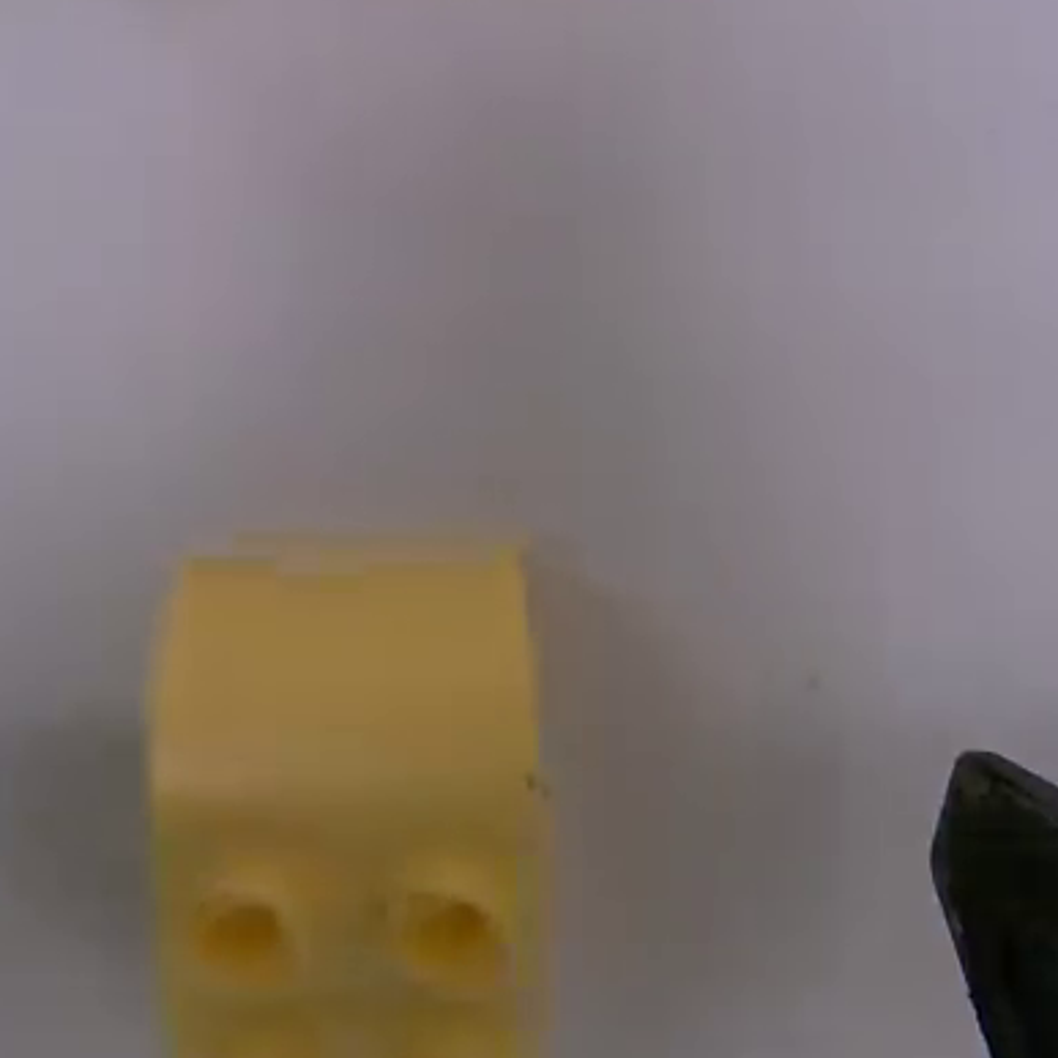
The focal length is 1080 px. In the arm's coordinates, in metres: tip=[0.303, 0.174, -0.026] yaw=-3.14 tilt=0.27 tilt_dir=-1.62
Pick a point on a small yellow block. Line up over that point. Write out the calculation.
Small yellow block: at (348, 706)
Going straight down, the gripper lands at: (418, 824)
Error right in the image ≈ -0.006 m
Error up in the image ≈ 0.016 m
Image right, in the arm's axes = (cos(yaw), sin(yaw)) = (cos(-3.14), sin(-3.14)) = (-1.000, -0.002)
Image up, in the arm's axes = (-sin(yaw), cos(yaw)) = (0.002, -1.000)
Move = error right × image right + error up × image up = -0.006 × (-1.000, -0.002) + 0.016 × (0.002, -1.000) = (0.006, -0.016) m
Target = tip + move = (0.303, 0.174) + (0.006, -0.016) = (0.309, 0.158) m
Distance to move = √(0.006² + (-0.016)²) = 0.017 m
Lined up before moving (within 0.02 m)? 0.017 < 0.02, so yes
